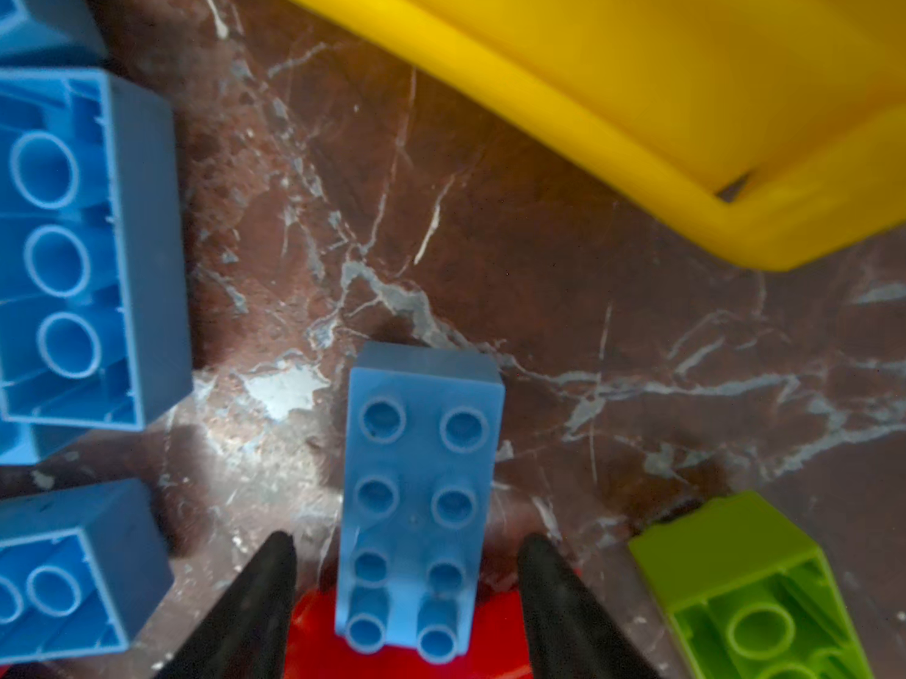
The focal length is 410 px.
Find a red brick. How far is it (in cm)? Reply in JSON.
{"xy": [313, 639], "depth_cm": 10.5}
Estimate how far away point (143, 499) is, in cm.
11.0
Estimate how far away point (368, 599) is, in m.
0.09
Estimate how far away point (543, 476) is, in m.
0.11
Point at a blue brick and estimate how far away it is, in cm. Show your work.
Pixel: (424, 468)
Edges: (342, 497), (489, 510)
Size in pixels = sqrt((489 - 342)^2 + (510 - 497)^2) = 148 px
Actual size: about 3.1 cm
Depth = focal length * actual size / size in pixels = 410 * 3.1 / 148 = 8.6 cm
